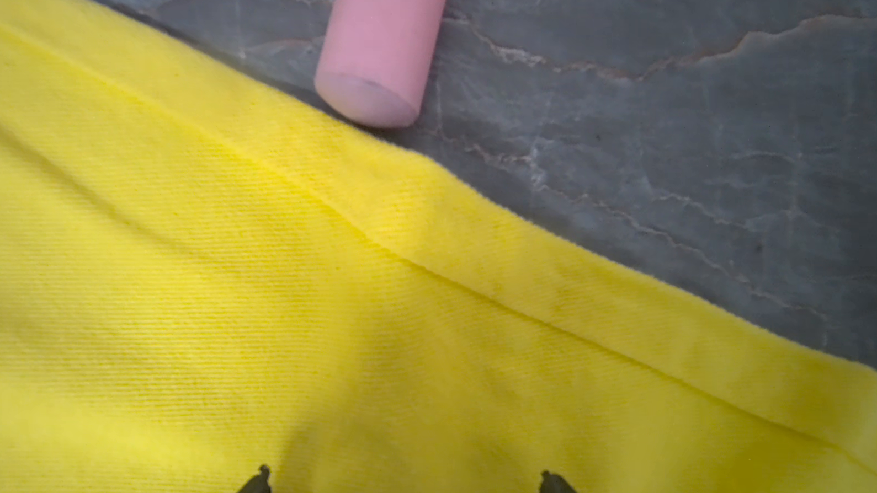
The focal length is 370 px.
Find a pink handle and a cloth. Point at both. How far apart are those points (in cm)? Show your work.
Pink handle: at (378, 53), depth ≈ 8.3 cm
Cloth: at (158, 309), depth ≈ 9.7 cm
Gap in the image plane ≈ 8.0 cm
Depth gap = 9.7 - 8.3 = 1.4 cm
Straight-line distance = √(gap in the image plane² + depth gap²) = √(8.0² + 1.4²) = 8.1 cm
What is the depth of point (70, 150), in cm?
9.6
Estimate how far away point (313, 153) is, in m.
0.098
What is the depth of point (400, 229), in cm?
10.0
